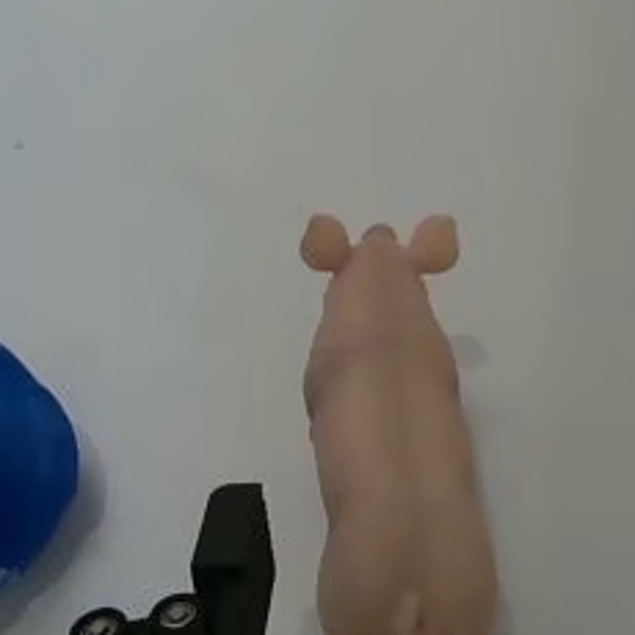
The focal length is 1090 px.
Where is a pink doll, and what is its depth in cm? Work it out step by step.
Pixel: (390, 448)
Endpoints: (316, 464), (473, 452)
Span in the image = √((473 - 316)² + (464 - 452)²) = 157 px
Physical span ≈ 2.7 cm
Distance = focal length · physical span / span in the image = 1090 · 2.7 / 157 = 18.7 cm
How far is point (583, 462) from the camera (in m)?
0.238
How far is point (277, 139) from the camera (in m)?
0.281
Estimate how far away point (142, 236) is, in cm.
25.9
